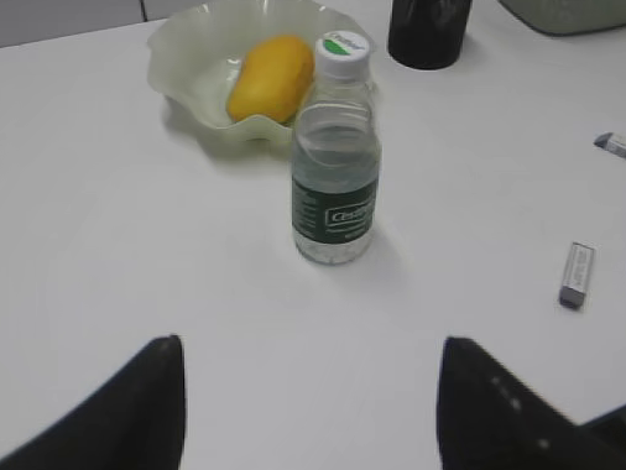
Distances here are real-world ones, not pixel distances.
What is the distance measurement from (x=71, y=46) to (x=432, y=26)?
37.5cm

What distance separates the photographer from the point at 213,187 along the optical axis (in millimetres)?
498

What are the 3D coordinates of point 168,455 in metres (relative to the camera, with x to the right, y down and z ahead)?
(-0.026, 0.039, 0.109)

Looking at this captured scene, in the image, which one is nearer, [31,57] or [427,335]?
[427,335]

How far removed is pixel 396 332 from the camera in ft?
1.345

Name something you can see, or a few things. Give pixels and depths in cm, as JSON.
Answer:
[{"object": "bottle", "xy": [334, 166], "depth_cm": 37.6}]

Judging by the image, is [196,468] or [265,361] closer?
[196,468]

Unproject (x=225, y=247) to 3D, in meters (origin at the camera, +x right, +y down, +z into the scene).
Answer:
(-0.065, 0.010, 0.454)

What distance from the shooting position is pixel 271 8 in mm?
614

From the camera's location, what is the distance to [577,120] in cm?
57.4

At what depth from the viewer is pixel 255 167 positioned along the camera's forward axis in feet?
1.693

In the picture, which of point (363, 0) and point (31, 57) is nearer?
point (31, 57)

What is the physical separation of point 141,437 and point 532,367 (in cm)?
35.0

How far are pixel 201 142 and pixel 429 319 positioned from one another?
0.841 feet

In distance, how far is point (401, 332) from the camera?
1.345 ft

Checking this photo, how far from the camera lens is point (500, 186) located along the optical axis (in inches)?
20.06

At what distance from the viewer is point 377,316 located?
418mm

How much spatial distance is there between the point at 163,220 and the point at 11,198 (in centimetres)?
12.6
